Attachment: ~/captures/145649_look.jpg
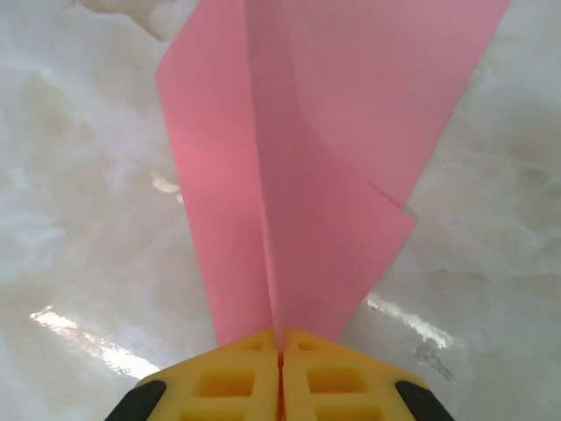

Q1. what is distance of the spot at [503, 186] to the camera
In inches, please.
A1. 4.4 inches

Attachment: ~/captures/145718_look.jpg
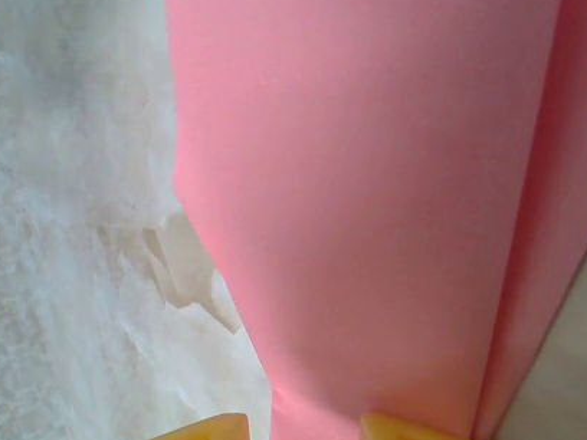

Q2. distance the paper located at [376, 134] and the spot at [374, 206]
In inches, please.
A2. 0.4 inches

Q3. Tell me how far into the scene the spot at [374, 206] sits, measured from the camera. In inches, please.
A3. 3.3 inches

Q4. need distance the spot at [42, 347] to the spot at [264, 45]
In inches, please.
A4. 9.2 inches

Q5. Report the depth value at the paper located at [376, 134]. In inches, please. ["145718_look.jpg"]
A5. 3.2 inches

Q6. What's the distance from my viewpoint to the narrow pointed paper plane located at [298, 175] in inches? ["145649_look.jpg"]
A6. 4.4 inches

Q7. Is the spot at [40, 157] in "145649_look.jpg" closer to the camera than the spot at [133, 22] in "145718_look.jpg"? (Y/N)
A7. Y

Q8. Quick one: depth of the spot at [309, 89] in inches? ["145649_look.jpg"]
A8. 4.5 inches

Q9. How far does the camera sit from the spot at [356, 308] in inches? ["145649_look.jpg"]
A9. 4.3 inches

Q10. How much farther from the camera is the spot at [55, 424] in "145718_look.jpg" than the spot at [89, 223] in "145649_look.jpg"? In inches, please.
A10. 6.8 inches

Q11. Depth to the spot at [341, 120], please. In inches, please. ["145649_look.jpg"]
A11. 4.4 inches

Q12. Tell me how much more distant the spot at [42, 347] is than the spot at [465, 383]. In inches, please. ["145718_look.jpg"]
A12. 7.7 inches

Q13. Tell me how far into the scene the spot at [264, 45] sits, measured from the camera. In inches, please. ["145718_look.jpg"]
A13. 3.8 inches

